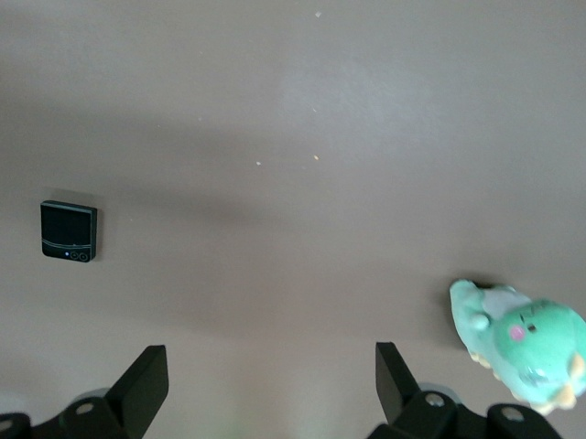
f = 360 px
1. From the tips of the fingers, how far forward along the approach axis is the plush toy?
approx. 22.4 centimeters
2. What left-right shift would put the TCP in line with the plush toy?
right by 28.4 centimeters
